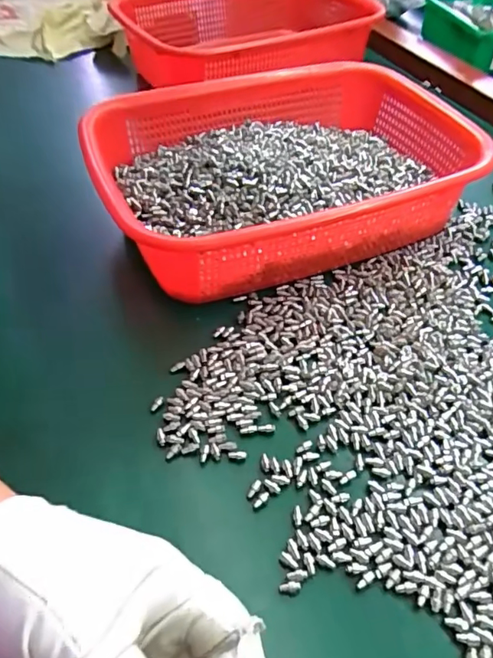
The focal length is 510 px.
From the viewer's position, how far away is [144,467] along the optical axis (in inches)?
11.10

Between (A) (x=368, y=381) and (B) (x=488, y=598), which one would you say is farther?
(A) (x=368, y=381)

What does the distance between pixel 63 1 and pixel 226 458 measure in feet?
2.395

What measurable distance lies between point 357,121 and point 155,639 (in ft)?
1.493

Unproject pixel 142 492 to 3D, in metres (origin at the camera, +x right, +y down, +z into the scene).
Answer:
(-0.055, 0.086, 0.273)

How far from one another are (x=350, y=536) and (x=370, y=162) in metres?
0.312

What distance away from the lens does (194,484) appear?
10.85 inches

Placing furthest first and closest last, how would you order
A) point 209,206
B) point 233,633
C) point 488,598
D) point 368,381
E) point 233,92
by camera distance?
point 233,92
point 209,206
point 368,381
point 488,598
point 233,633

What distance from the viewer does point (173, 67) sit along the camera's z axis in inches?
20.60

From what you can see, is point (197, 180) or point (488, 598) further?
point (197, 180)

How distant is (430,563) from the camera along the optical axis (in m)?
0.243

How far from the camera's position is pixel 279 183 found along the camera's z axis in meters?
0.382

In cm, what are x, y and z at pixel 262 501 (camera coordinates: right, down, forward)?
(0.9, 9.0, 26.6)

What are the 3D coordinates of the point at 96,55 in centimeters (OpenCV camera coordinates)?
(-19.0, -34.9, 65.4)

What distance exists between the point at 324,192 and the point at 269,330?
0.125 meters

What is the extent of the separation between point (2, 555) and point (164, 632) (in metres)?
0.063

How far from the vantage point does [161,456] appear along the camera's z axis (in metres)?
0.286

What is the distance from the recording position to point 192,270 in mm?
311

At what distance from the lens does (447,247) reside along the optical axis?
0.399 metres

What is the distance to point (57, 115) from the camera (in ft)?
2.513

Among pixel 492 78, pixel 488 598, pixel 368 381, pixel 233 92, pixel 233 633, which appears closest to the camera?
pixel 233 633

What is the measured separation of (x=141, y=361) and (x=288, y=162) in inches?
7.65

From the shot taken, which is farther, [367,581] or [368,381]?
[368,381]
